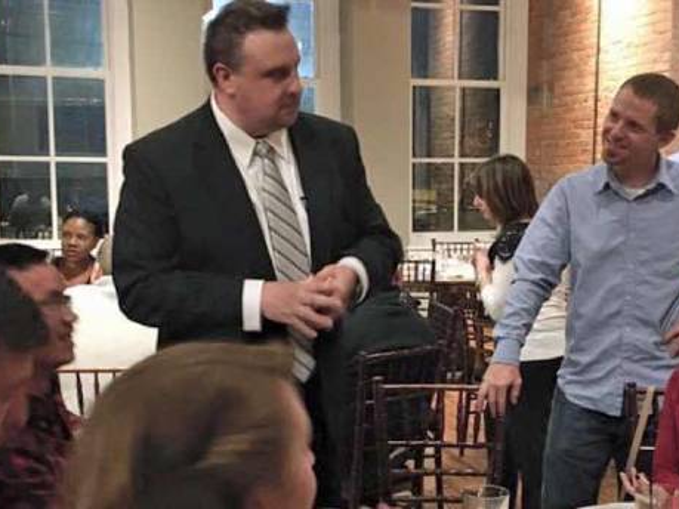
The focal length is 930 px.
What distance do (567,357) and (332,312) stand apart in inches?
38.1

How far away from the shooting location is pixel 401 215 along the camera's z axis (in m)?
6.60

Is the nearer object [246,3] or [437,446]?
[246,3]

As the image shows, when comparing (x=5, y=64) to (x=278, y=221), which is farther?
(x=5, y=64)

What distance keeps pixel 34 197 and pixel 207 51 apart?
4.94m

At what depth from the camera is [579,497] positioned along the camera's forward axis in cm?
220

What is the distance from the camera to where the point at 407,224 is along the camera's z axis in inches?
269

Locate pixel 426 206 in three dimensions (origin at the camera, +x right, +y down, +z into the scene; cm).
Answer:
(68, -37, 722)

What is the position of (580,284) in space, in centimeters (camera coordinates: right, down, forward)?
(58, 7, 222)

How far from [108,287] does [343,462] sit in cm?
134

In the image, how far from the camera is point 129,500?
2.92ft

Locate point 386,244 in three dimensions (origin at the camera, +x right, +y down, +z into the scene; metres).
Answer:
(0.09, -0.02, 1.72)

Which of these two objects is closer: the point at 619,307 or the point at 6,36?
the point at 619,307

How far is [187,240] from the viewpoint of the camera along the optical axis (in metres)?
1.58

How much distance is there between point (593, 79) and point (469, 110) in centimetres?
121

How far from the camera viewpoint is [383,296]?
2.95 m

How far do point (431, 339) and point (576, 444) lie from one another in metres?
0.87

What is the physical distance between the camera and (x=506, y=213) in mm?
3133

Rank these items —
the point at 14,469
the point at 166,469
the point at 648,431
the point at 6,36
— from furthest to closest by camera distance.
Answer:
the point at 6,36 → the point at 648,431 → the point at 14,469 → the point at 166,469

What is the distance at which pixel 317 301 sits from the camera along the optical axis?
4.94ft

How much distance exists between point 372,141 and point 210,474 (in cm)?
556

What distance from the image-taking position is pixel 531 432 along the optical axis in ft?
9.16

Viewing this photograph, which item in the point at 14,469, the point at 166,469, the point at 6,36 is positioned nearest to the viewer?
the point at 166,469
